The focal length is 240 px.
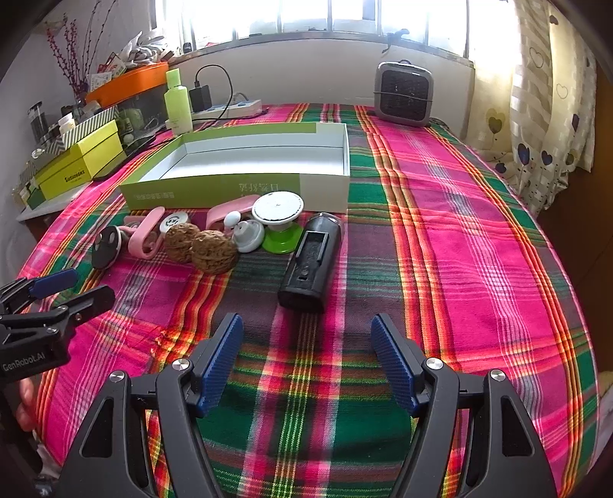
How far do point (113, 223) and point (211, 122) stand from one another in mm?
354

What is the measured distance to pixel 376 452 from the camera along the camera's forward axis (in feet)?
0.253

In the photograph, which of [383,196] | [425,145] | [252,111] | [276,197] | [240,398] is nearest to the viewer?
[240,398]

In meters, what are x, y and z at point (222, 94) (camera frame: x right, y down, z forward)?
(-0.253, -0.501, 0.570)

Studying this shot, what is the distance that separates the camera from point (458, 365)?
0.330 feet

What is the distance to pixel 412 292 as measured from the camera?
13.6 centimetres

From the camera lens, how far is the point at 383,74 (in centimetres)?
33.1

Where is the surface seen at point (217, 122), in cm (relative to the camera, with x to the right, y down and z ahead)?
(-19.1, -29.7, 43.5)

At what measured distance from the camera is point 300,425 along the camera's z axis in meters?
0.090

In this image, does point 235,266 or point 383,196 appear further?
point 383,196

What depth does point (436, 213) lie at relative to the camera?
19.0 cm

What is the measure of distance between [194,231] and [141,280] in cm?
6.1

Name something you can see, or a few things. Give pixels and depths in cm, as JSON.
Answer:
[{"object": "round black disc", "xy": [106, 252], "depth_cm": 15.3}, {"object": "white-topped green stand", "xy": [279, 218], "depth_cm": 14.2}, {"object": "empty green box", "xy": [238, 192], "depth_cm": 18.5}, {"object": "small grey heater", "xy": [404, 94], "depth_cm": 34.4}]

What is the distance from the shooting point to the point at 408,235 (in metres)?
0.170

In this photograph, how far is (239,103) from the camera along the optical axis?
47.0cm

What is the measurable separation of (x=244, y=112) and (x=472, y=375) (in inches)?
22.20

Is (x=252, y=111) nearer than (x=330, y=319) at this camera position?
No

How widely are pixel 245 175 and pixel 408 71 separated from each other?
400 mm
